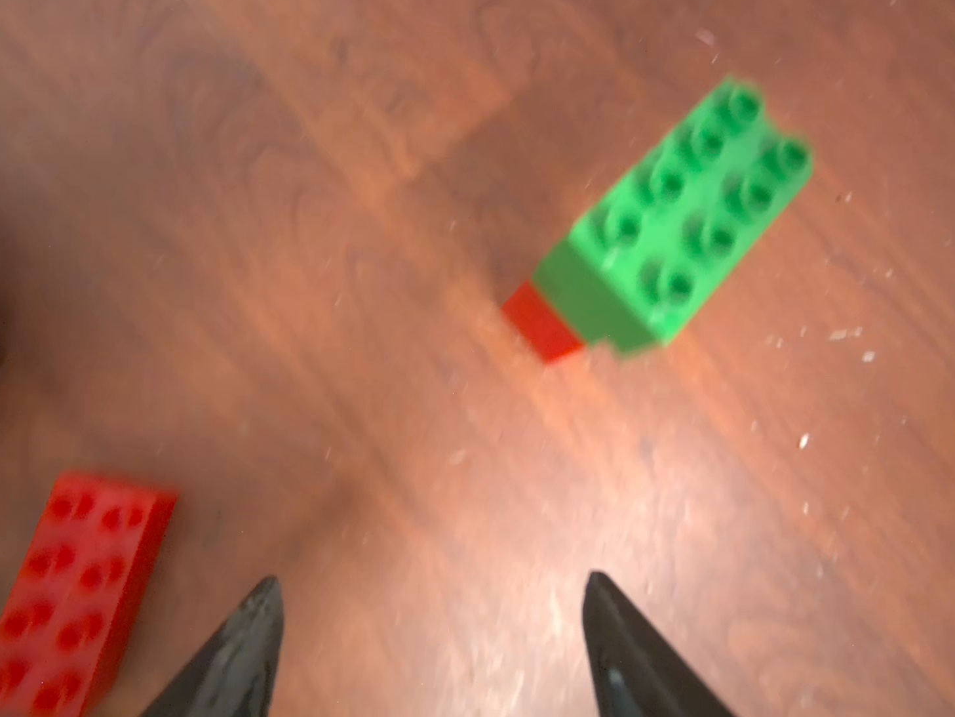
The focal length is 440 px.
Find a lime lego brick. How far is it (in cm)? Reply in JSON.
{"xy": [654, 248], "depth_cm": 9.8}
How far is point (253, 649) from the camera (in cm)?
7.8
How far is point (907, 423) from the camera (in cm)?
20.8
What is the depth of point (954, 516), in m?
0.20
